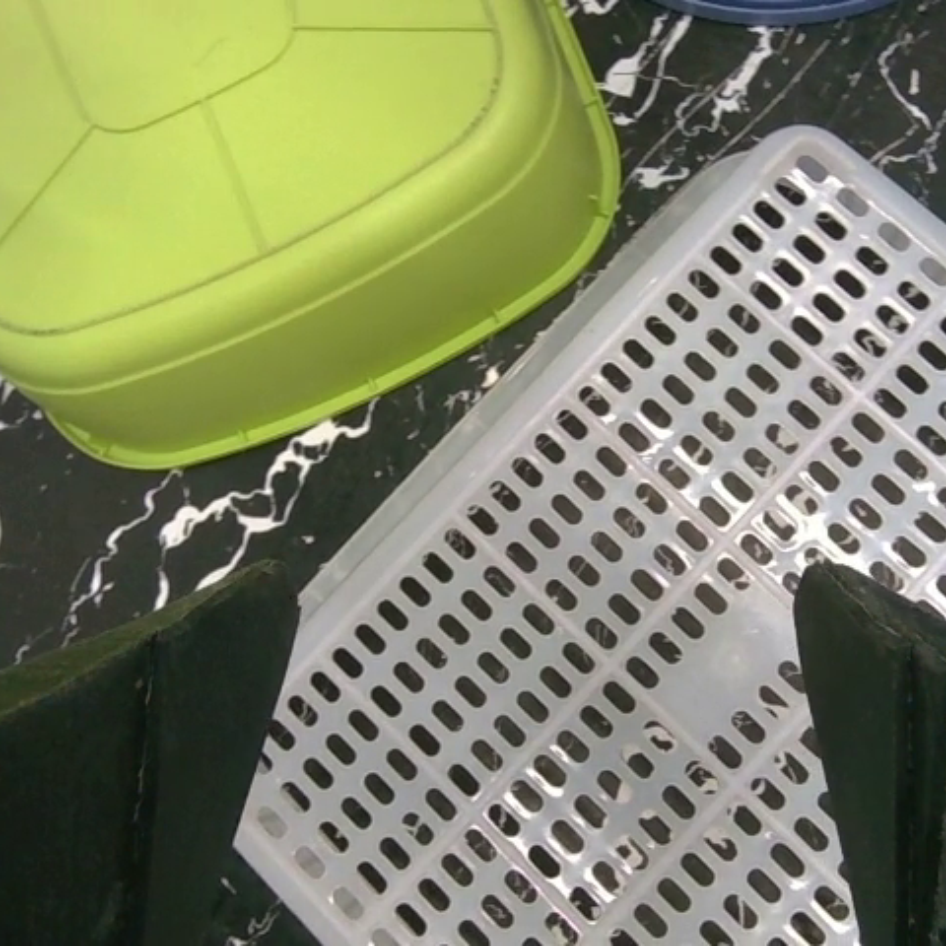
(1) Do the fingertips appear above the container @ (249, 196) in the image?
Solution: no
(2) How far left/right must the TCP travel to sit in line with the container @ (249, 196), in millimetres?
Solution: left 105 mm
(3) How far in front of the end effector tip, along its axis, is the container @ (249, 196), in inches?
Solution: 7.1 in
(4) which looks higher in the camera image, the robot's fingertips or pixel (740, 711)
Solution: the robot's fingertips
